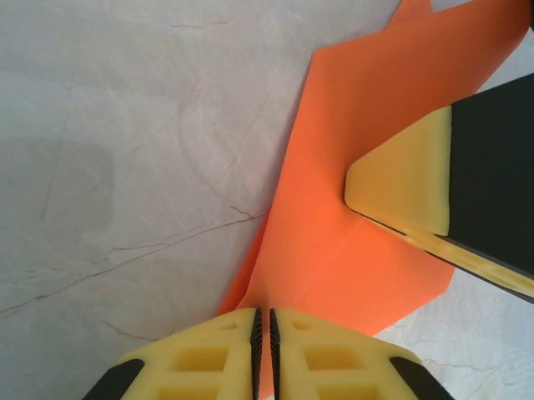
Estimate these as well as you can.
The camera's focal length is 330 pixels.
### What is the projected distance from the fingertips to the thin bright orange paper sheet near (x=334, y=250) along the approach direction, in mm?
27 mm

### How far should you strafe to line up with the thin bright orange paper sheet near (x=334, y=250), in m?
right 0.024 m

